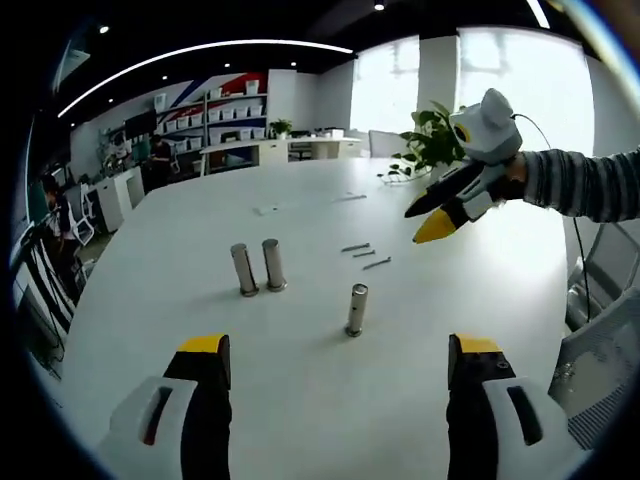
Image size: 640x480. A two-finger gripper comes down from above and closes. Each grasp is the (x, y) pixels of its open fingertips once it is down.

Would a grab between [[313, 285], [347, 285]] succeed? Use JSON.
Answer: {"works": false, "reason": "misses"}

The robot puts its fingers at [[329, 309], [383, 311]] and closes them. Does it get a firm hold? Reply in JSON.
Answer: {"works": true}

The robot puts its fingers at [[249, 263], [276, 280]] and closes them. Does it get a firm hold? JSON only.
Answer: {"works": false, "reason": "slips"}

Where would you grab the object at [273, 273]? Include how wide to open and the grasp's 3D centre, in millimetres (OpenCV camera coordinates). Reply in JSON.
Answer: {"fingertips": [[256, 267], [289, 262]], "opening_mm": 40, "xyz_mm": [-72, 24, 245]}

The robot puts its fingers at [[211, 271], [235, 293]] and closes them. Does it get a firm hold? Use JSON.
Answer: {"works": false, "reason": "misses"}

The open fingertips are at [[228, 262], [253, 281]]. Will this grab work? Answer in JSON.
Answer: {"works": true}

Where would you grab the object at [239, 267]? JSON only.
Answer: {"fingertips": [[230, 275], [256, 264]]}

